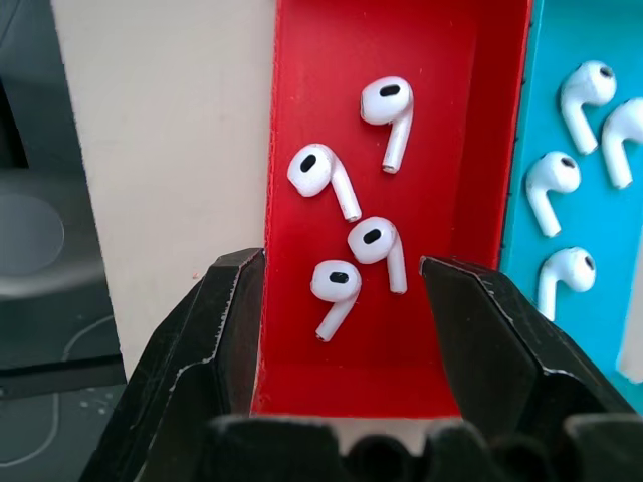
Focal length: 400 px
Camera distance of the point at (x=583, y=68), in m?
0.137 m

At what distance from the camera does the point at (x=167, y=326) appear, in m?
0.068 m

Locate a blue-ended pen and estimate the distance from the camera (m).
I don't see the blue-ended pen anywhere in the frame.

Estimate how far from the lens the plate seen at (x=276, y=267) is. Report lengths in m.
There isn't a plate in this view.

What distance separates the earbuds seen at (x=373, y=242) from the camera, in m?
0.138 m

